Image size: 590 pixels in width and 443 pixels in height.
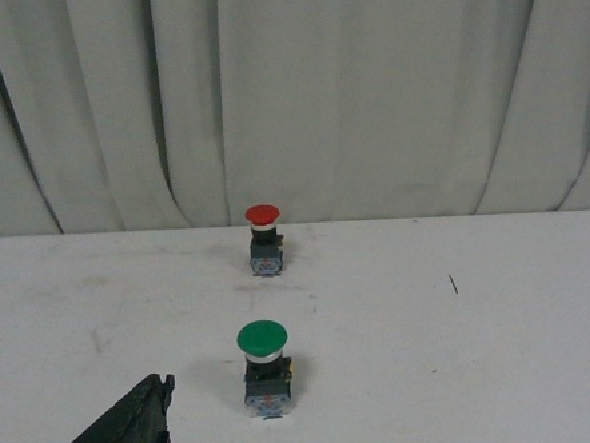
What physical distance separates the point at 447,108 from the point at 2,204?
0.576 m

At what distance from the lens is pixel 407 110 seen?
63.3 centimetres

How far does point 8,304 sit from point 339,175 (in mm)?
412

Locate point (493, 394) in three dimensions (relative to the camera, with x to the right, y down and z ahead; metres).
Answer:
(0.169, 0.147, 0.436)

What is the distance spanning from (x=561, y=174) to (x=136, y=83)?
0.536 meters

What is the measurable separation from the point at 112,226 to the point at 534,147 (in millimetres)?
557

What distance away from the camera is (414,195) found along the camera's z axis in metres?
0.698

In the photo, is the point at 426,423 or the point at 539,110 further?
the point at 539,110

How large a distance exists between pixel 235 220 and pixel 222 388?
0.301 m

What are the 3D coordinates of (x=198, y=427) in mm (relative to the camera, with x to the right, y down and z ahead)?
(-79, 168, 425)

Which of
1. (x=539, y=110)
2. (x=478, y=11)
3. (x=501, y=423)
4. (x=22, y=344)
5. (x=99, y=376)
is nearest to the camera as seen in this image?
(x=501, y=423)

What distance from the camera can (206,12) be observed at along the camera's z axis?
585 millimetres

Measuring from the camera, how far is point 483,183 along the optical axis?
27.15 inches

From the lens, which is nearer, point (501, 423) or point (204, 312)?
point (501, 423)

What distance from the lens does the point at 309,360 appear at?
1.593 ft

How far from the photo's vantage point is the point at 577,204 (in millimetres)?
707

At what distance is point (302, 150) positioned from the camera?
0.661m

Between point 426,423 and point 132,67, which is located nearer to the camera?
point 426,423

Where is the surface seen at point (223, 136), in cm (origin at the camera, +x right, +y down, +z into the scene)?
(-8.5, -10.1, 65.1)

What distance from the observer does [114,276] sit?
0.632 m

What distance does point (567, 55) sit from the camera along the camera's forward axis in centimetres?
59.3

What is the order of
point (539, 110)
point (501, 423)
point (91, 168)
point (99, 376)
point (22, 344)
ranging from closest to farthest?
point (501, 423) → point (99, 376) → point (22, 344) → point (539, 110) → point (91, 168)

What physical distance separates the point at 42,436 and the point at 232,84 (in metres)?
0.403
